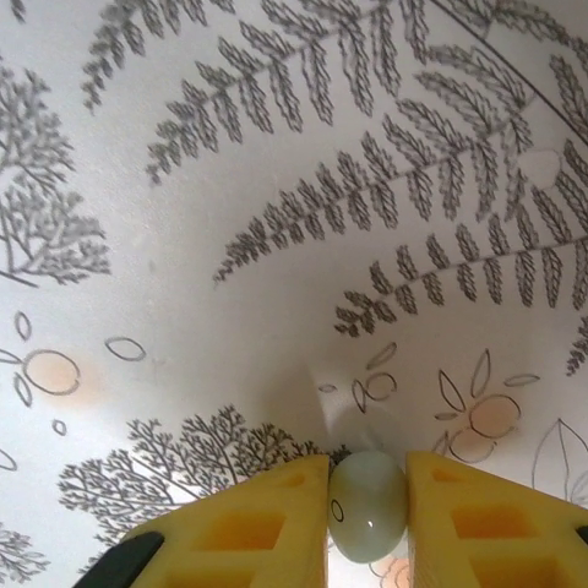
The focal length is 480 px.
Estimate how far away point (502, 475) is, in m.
0.102
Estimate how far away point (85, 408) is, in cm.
8.6
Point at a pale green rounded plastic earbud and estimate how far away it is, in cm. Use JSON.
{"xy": [366, 493], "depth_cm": 8.4}
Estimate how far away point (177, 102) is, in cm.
6.7
